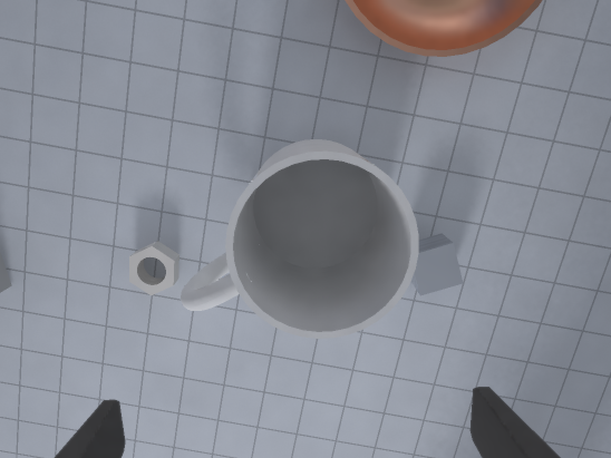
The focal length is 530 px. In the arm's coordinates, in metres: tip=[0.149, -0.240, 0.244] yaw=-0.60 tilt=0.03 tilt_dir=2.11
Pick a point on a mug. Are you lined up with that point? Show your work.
Mug: at (314, 244)
Going straight down, the gripper lands at: (298, 231)
Gap right in the picture: about 0.009 m
Gap up in the picture: about -0.008 m
Picture right, in the arm's axes = (cos(yaw), sin(yaw)) = (cos(-0.60), sin(-0.60)) = (0.825, -0.565)
Picture up, in the arm's axes = (-sin(yaw), cos(yaw)) = (0.565, 0.825)
Move = gap right * picture right + gap up * picture up = 0.009 * (0.825, -0.565) + (-0.008) * (0.565, 0.825) = (0.003, -0.012) m
Target = tip + move = (0.149, -0.240) + (0.003, -0.012) = (0.152, -0.252) m
Distance to move = sqrt(0.003^2 + (-0.012)^2) = 0.012 m
Lined up (within 0.02 m)? 0.012 < 0.02, so yes
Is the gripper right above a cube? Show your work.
Cube: at (436, 265)
Going straight down, the gripper lands at: (298, 231)
Gap right in the picture: about 0.074 m
Gap up in the picture: about -0.017 m
Picture right, in the arm's axes = (cos(yaw), sin(yaw)) = (cos(-0.60), sin(-0.60)) = (0.825, -0.565)
Picture up, in the arm's axes = (-sin(yaw), cos(yaw)) = (0.565, 0.825)
Move = gap right * picture right + gap up * picture up = 0.074 * (0.825, -0.565) + (-0.017) * (0.565, 0.825) = (0.051, -0.056) m
Target = tip + move = (0.149, -0.240) + (0.051, -0.056) = (0.200, -0.296) m
Distance to move = sqrt(0.051^2 + (-0.056)^2) = 0.076 m
Lined up (within 0.02 m)? 0.076 >= 0.02, so no
